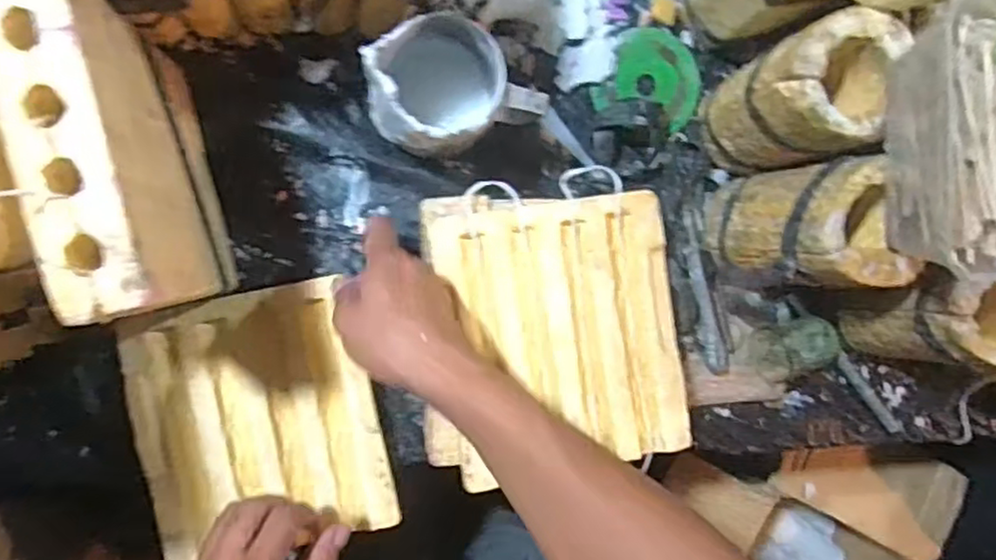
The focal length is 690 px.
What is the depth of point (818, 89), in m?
0.485
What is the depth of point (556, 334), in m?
0.523
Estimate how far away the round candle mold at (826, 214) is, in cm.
53.7
